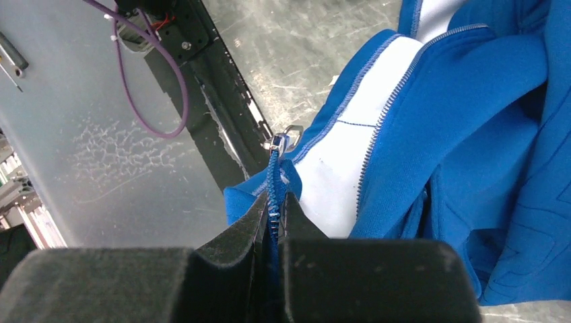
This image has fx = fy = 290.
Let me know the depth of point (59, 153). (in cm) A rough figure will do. It's about 55 cm away.
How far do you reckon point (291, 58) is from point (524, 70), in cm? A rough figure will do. 26 cm or so.
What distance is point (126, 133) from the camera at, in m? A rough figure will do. 0.49 m, roughly.
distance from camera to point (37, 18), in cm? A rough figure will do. Maybe 51 cm.
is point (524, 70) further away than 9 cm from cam Yes.
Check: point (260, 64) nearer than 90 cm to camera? Yes.
